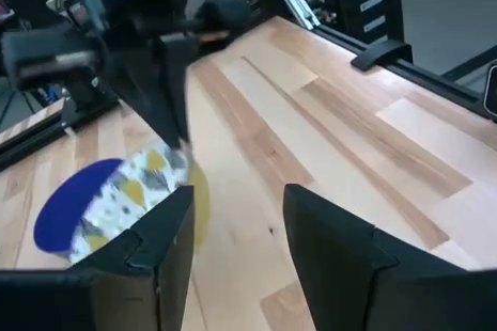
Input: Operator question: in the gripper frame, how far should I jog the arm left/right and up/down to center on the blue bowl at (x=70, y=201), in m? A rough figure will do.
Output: Left: 0.17 meters, down: 0.14 meters
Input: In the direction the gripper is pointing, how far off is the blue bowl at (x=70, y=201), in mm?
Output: About 253 millimeters
